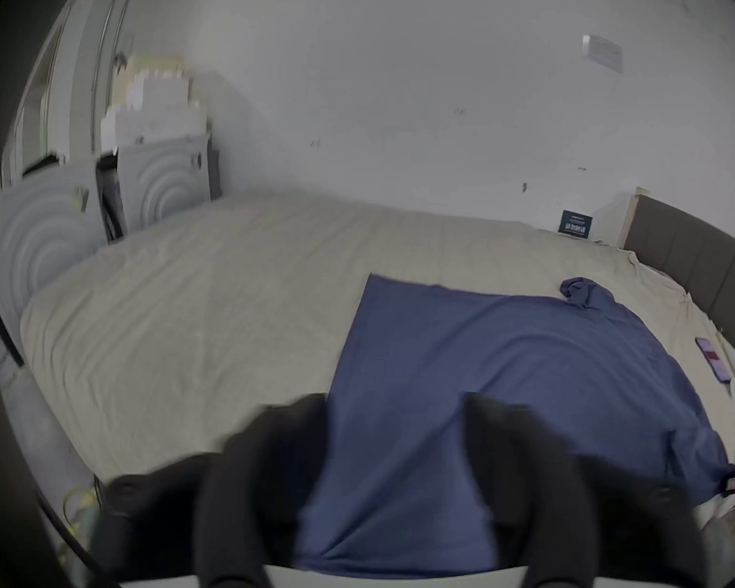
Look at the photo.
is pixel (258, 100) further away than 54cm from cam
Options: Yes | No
Yes
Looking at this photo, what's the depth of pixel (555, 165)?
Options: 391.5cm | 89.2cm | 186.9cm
89.2cm
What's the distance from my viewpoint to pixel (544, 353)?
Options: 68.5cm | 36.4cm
36.4cm
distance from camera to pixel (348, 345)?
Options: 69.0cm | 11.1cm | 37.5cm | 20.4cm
37.5cm
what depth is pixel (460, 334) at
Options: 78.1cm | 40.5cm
40.5cm
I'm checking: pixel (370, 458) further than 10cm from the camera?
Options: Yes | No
Yes
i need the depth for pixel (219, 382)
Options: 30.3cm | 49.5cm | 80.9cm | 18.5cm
30.3cm
